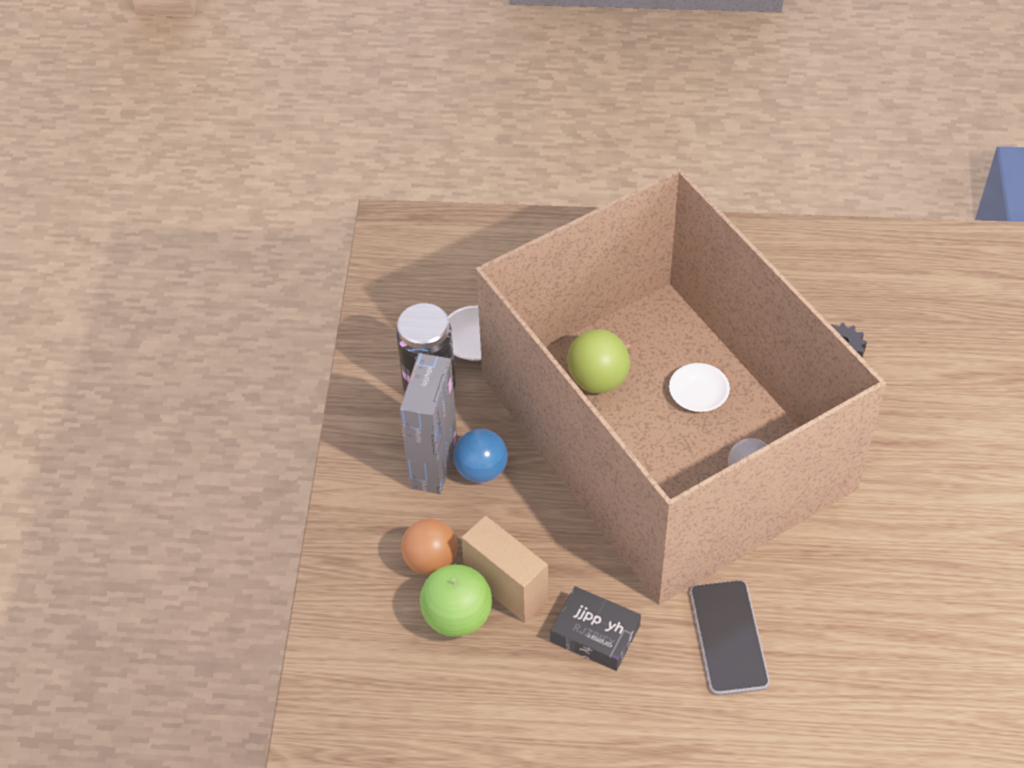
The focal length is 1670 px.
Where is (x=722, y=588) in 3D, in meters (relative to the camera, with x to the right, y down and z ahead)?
(0.249, 0.242, 1.975)

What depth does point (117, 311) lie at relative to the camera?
331.1cm

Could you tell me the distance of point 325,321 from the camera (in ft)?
10.77

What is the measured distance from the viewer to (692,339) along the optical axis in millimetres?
2205

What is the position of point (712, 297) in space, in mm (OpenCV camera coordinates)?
(260, -112, 2166)

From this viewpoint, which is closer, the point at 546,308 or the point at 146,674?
the point at 546,308

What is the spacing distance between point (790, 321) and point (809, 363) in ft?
0.18

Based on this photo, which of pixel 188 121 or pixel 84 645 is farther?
pixel 188 121

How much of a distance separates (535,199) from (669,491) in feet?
4.93

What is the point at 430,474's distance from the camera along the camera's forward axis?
203.9 cm

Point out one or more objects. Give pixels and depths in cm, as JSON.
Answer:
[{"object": "box", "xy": [507, 568], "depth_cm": 190.9}, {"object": "ball", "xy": [480, 455], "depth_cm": 203.2}]

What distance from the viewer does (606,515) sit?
6.537ft

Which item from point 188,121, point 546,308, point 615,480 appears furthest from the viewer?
point 188,121

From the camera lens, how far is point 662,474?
2.08 metres

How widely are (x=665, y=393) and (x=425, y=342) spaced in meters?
0.33

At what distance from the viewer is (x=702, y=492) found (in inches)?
71.67

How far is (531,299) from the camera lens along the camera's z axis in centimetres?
210.5

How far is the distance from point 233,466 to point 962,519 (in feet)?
4.90
